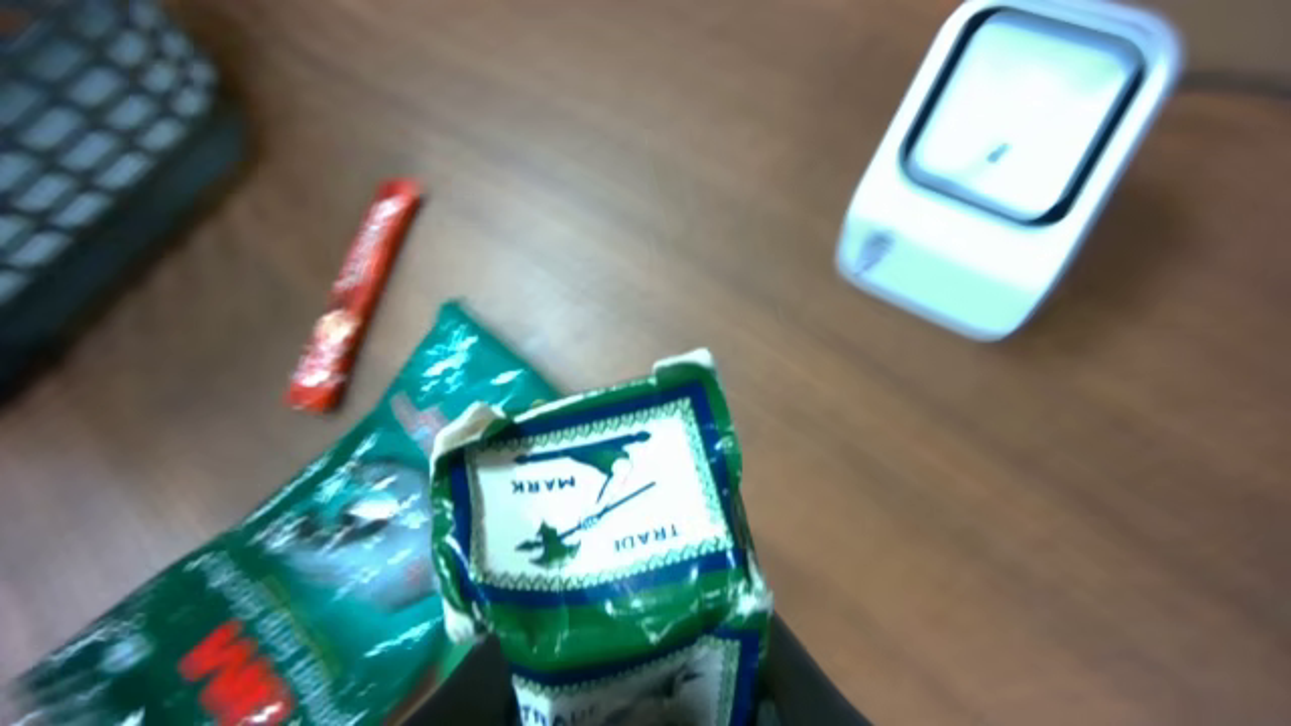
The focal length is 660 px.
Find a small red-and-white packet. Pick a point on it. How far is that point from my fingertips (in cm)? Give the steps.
Where the fingertips would meet: pixel (638, 601), depth ≈ 9.5 cm
Small red-and-white packet: pixel (319, 376), depth ≈ 38.3 cm
Forward = object depth − fingertip depth = 38.3 − 9.5 = 28.8 cm
Right of the fingertips ≈ -18.7 cm
Down from the fingertips ≈ -2.6 cm
Total distance = √(forward² + right² + down²) = √(28.8² + (-18.7)² + (-2.6)²) = 34.4 cm
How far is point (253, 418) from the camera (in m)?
0.397
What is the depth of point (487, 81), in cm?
44.7
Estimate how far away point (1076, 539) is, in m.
0.285
